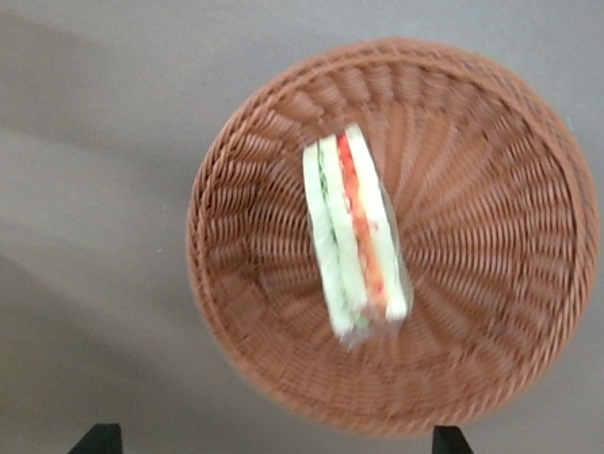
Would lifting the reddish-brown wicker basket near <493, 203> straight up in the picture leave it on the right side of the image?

Yes

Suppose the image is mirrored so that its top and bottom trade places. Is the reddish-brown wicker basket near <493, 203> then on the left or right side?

Right

